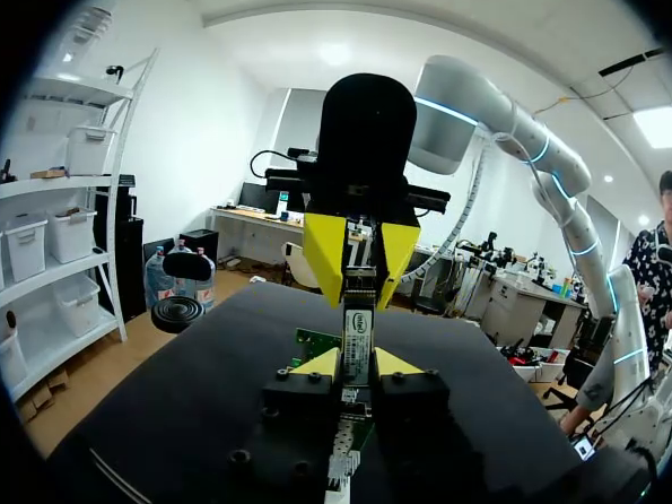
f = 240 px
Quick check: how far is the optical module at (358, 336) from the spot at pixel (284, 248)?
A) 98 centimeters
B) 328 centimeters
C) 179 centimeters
C)
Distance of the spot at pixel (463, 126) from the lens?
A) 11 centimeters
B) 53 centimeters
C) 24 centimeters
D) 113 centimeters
C)
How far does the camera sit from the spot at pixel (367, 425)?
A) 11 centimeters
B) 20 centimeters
A)
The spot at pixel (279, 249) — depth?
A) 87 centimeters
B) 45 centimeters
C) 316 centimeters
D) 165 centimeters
C)
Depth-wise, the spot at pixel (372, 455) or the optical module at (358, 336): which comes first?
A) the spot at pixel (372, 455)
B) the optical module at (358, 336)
B)
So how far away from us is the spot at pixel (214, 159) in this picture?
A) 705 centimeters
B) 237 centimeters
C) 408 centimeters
B)
